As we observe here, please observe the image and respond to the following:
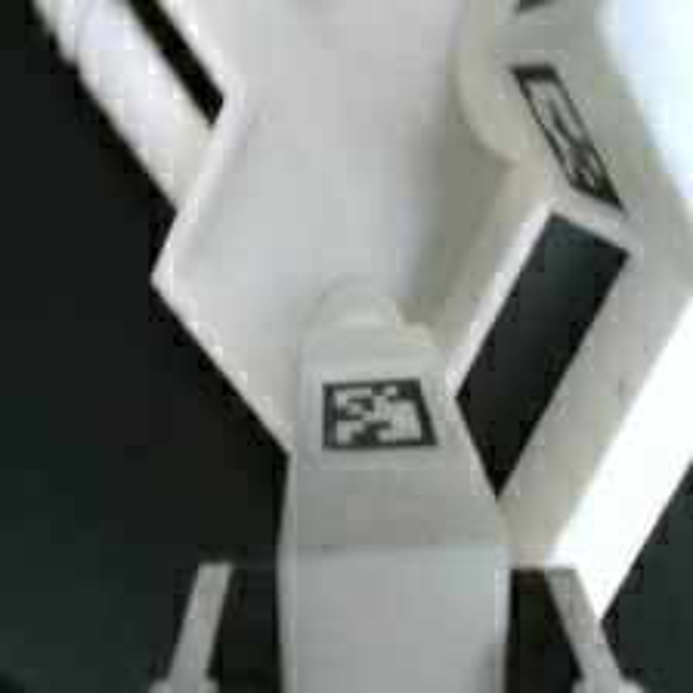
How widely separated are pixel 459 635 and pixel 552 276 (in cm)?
10.7

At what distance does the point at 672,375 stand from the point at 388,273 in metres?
0.080

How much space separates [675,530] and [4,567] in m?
0.228

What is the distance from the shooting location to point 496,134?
0.423 feet

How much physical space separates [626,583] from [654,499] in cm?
4.4

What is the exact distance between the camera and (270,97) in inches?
5.60

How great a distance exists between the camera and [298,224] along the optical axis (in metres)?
0.148

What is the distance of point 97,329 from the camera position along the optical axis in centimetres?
15.1

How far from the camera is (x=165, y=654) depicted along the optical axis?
0.169m

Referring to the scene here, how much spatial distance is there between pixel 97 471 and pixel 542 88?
0.474 feet

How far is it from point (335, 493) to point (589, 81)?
4.9 centimetres

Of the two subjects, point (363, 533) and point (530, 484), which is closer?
point (363, 533)

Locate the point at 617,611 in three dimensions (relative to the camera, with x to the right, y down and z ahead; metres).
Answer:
(0.094, 0.054, 0.174)

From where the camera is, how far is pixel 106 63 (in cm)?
12.3

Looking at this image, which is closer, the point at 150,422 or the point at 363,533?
the point at 363,533

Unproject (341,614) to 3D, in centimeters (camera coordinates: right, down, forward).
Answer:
(-0.1, 2.0, 6.4)

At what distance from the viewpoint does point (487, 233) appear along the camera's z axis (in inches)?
5.70

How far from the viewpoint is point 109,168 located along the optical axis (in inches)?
5.66

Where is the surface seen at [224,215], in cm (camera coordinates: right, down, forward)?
(-3.8, -2.1, 14.6)

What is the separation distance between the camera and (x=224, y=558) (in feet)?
0.539

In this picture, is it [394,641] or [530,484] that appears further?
[530,484]
